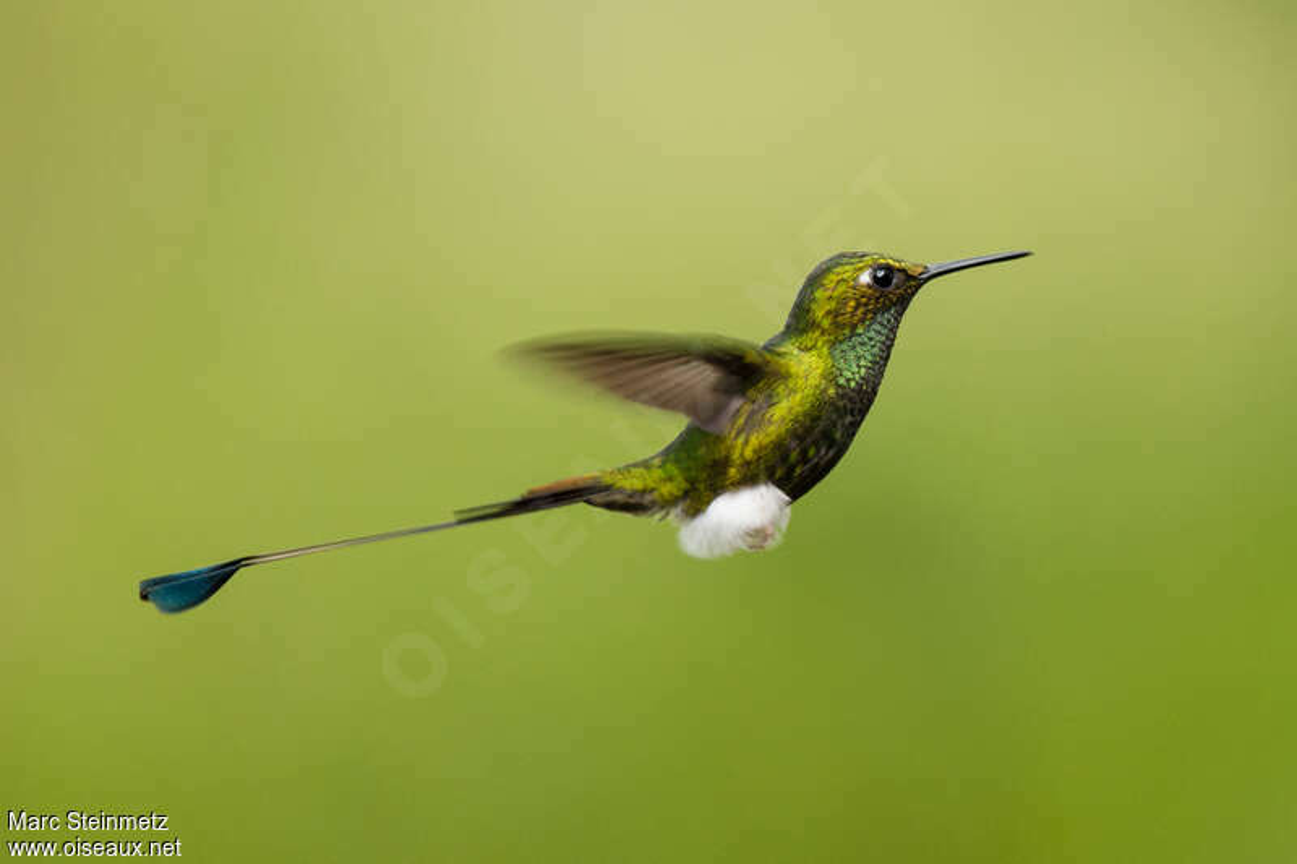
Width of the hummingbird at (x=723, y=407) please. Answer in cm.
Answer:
2.9 centimeters.
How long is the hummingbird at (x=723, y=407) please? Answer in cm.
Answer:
11.7 centimeters.
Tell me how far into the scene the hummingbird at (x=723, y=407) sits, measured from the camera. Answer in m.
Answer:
0.225 meters.
